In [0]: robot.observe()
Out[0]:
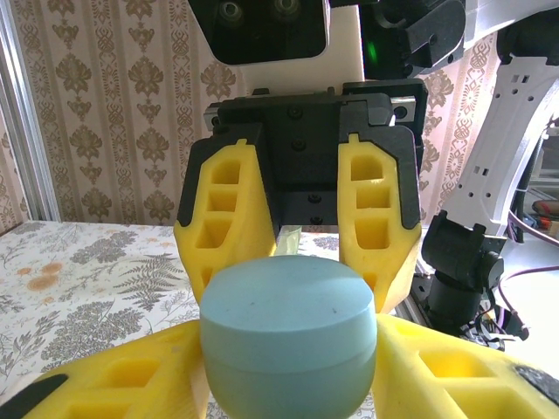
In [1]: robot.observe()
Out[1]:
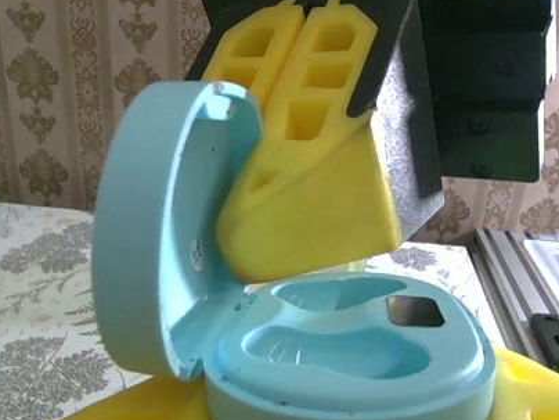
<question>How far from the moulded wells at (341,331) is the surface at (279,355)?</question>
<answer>1.1 centimeters.</answer>
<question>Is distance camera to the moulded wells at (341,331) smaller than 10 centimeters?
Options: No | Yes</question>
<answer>Yes</answer>
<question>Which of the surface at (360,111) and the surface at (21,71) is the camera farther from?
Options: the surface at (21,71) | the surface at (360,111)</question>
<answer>the surface at (21,71)</answer>
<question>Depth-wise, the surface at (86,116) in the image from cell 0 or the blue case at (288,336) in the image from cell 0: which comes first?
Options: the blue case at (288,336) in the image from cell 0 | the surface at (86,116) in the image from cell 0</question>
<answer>the blue case at (288,336) in the image from cell 0</answer>
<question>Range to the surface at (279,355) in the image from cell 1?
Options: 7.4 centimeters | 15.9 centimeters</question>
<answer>7.4 centimeters</answer>
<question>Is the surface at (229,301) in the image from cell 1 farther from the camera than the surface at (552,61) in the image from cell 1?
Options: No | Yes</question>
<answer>No</answer>
